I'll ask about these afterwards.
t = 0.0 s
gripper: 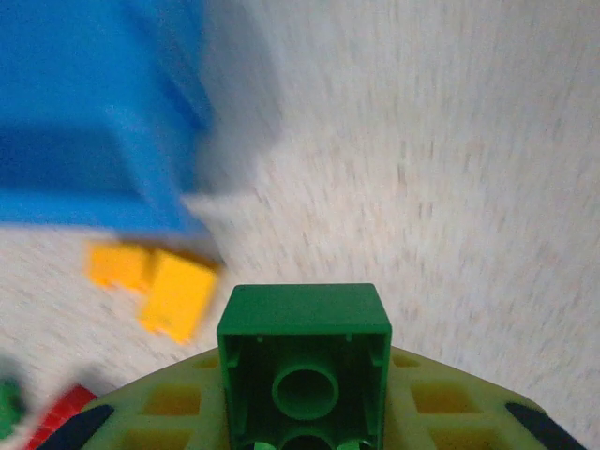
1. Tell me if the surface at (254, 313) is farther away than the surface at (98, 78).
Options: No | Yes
No
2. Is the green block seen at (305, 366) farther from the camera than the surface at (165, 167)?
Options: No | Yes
No
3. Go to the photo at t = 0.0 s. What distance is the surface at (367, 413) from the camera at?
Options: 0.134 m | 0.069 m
0.069 m
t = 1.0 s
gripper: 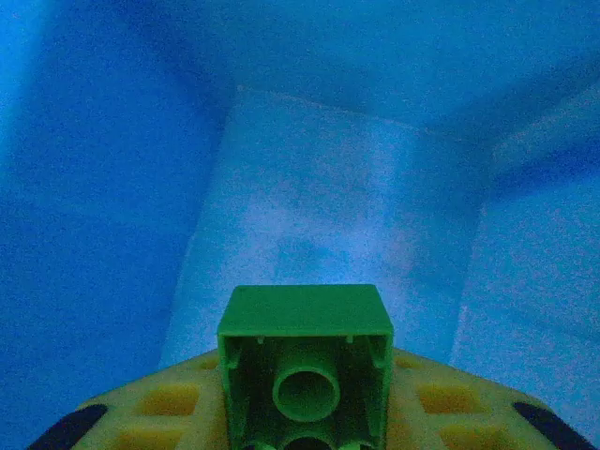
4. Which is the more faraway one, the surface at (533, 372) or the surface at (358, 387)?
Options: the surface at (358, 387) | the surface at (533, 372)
the surface at (533, 372)
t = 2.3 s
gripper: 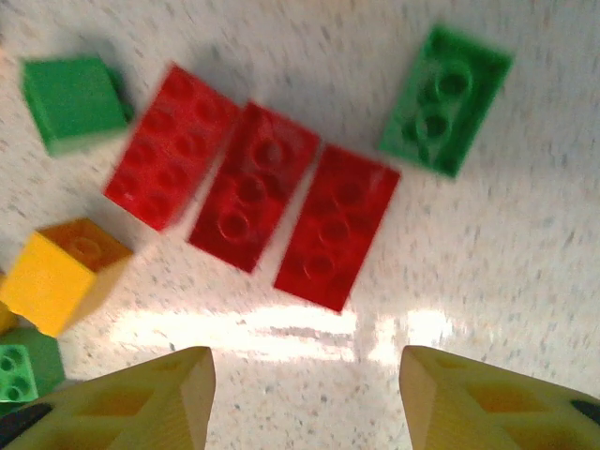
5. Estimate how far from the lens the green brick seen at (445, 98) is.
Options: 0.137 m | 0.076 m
0.137 m
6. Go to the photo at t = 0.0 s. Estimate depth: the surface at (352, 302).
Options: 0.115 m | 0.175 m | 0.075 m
0.075 m
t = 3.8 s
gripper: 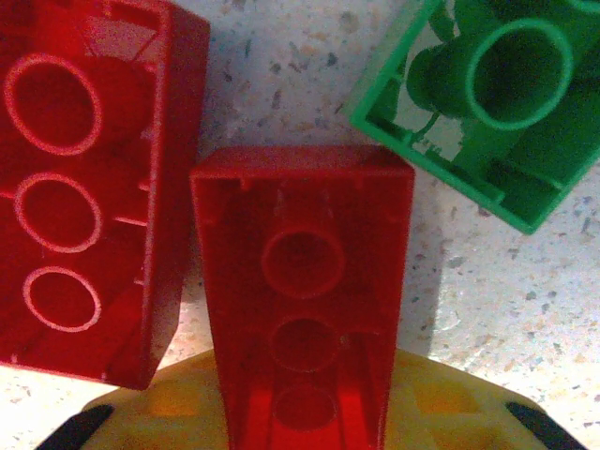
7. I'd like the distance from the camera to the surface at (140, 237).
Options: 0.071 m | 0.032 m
0.071 m
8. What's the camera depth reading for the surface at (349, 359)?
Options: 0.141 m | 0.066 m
0.066 m
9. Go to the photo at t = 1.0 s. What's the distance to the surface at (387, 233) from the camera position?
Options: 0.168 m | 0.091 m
0.168 m
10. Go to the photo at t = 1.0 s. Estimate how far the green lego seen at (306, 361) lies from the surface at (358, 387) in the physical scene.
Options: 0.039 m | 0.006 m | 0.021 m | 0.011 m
0.021 m
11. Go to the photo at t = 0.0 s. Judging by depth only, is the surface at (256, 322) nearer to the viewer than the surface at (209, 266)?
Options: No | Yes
Yes
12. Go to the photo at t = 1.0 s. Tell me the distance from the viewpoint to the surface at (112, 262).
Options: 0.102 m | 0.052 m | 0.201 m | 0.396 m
0.102 m
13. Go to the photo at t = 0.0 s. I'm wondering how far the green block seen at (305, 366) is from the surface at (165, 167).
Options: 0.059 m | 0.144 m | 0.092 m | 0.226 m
0.092 m
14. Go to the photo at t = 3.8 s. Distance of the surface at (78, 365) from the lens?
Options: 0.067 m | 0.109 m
0.067 m
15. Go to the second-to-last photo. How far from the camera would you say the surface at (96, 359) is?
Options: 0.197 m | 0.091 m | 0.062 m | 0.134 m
0.197 m
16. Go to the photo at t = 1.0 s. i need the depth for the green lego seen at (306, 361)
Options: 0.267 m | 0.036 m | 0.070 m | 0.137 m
0.070 m
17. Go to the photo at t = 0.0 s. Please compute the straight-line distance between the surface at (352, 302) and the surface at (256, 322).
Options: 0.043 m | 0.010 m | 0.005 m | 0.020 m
0.020 m
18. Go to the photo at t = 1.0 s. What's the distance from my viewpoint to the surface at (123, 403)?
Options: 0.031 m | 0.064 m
0.064 m
